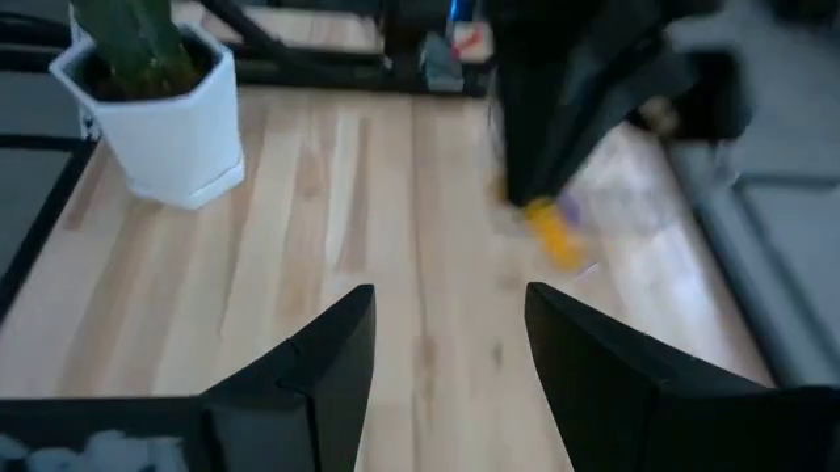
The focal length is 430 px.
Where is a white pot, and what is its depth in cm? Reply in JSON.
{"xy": [173, 135], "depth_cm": 38.0}
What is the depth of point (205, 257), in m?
0.433
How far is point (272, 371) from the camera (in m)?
0.063
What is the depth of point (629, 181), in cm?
55.9
